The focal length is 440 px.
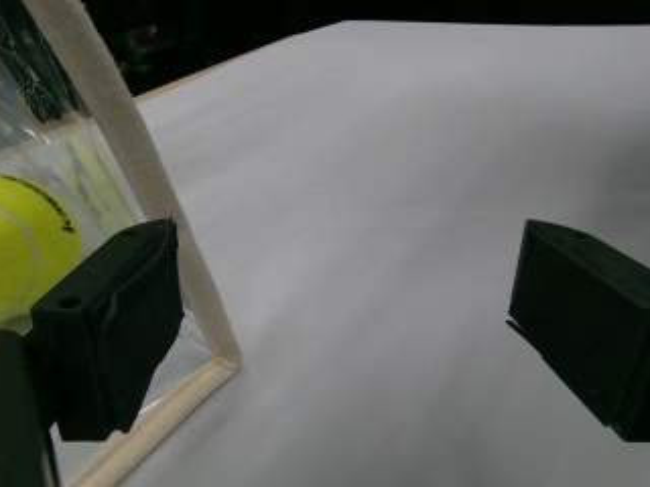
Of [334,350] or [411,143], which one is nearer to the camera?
[334,350]

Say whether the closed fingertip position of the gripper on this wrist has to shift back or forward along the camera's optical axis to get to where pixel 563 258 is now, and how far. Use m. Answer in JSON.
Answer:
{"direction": "back", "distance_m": 0.030}

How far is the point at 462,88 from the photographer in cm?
40.0

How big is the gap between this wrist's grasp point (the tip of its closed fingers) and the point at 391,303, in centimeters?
8.1

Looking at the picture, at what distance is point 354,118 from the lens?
36.2cm

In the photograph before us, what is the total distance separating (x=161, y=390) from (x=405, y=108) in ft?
0.976

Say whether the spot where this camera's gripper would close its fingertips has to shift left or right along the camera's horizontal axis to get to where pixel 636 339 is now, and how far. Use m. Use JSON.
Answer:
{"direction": "right", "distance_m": 0.040}

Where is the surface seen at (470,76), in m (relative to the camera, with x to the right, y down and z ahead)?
(0.139, -0.161, 0.422)

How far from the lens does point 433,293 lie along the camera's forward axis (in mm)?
192

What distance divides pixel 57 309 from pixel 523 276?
8.9 cm

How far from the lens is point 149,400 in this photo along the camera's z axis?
0.522 ft

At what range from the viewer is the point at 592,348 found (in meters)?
0.077

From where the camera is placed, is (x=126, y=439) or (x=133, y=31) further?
(x=133, y=31)

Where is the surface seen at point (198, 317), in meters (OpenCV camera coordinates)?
(-0.045, 0.026, 0.155)

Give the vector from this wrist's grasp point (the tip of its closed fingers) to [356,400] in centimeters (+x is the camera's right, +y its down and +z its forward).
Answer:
(0.3, 4.8, 4.0)

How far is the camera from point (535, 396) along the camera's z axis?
0.148 meters

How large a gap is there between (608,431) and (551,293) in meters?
0.081

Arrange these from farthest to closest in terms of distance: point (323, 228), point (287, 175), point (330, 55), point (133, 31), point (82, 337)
point (133, 31) → point (330, 55) → point (287, 175) → point (323, 228) → point (82, 337)

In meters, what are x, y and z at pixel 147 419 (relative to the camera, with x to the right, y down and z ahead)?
(-0.060, 0.060, 0.147)

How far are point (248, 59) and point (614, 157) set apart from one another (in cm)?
44.9

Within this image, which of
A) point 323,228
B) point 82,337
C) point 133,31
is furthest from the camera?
point 133,31

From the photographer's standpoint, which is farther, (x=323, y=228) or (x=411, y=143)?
(x=411, y=143)

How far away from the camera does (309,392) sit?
0.157 m

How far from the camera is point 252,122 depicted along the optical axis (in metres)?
0.379

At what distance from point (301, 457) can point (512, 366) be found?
81 millimetres

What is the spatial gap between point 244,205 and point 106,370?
0.664ft

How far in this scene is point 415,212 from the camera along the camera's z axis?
0.800 feet
